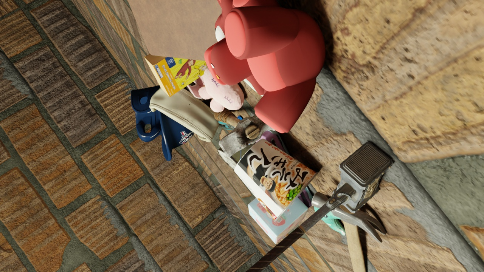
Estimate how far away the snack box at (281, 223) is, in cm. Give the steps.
Endpoints: (254, 199), (286, 235)
Actual size ≈ 10.9 cm
Apparent size = √((286 − 254)² + (235 − 199)²) = 48 px
Focal length ≈ 350 px
Distance from the camera = focal length × actual size / apparent size = 350 × 10.9 / 48 = 79.5 cm
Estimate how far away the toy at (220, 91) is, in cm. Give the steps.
Endpoints: (200, 78), (244, 100)
Actual size ≈ 10.5 cm
Apparent size = √((244 − 200)² + (100 − 78)²) = 49 px
Distance from the camera = focal length × actual size / apparent size = 350 × 10.5 / 49 = 75.0 cm
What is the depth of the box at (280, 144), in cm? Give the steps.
Endpoints: (265, 131), (310, 203)
Actual size ≈ 18.9 cm
Apparent size = √((310 − 265)² + (203 − 131)²) = 85 px
Distance from the camera = focal length × actual size / apparent size = 350 × 18.9 / 85 = 77.8 cm
